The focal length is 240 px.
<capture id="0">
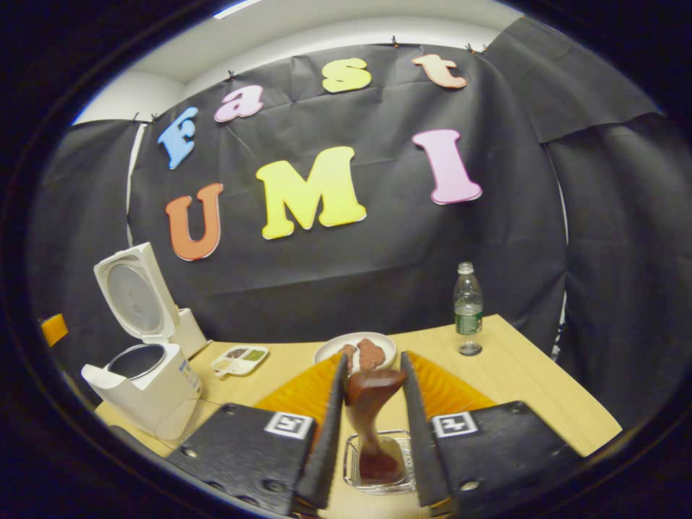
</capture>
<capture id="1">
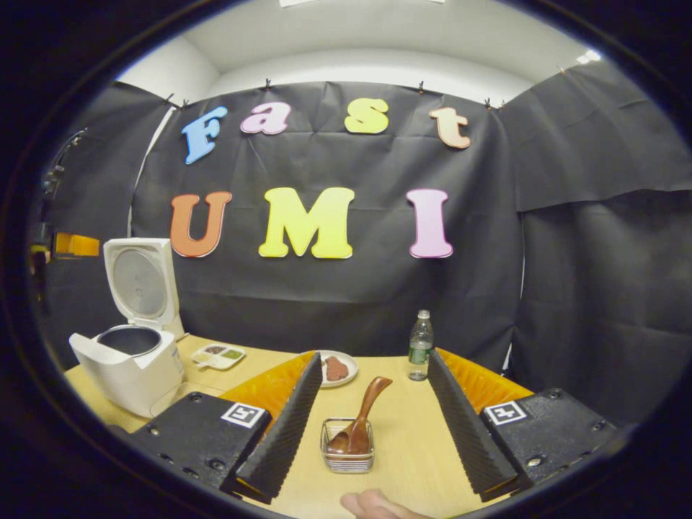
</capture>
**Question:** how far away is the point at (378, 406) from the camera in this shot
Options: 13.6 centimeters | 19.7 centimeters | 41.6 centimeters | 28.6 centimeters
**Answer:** 41.6 centimeters

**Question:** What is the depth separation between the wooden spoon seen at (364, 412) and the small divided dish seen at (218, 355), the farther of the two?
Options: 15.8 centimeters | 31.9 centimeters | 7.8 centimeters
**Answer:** 31.9 centimeters

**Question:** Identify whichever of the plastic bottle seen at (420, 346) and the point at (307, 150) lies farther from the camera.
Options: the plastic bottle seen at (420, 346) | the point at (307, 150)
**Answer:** the point at (307, 150)

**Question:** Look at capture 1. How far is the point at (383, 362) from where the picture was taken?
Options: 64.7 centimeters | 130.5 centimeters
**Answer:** 64.7 centimeters

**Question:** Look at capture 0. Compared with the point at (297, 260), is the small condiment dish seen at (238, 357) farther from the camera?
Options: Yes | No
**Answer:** No

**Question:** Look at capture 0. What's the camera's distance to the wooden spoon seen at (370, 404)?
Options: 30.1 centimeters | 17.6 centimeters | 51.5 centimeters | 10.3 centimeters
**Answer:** 10.3 centimeters

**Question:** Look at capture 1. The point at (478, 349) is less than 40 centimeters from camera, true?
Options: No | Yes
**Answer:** No

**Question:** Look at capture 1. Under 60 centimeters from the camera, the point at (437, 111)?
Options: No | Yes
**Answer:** No

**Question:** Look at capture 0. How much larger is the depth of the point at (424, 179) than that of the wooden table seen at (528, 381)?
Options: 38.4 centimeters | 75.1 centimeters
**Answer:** 38.4 centimeters

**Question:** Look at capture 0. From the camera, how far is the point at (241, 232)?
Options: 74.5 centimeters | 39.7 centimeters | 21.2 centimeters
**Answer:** 74.5 centimeters

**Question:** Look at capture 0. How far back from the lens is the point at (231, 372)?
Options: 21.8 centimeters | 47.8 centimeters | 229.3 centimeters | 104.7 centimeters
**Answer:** 47.8 centimeters

